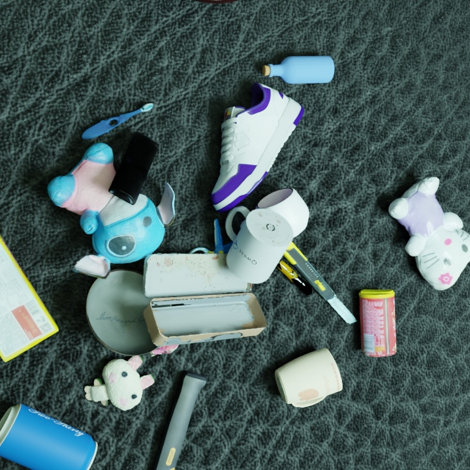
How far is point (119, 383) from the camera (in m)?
0.966
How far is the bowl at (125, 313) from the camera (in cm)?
97.0
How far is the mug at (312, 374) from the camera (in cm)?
110.0
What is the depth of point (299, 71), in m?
1.062
